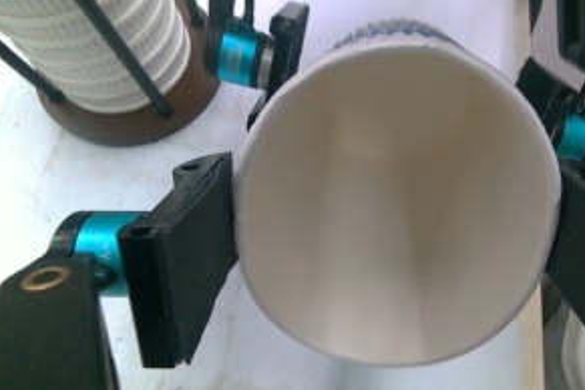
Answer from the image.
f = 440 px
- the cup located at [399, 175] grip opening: 6.6 cm
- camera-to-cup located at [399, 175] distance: 13.9 cm
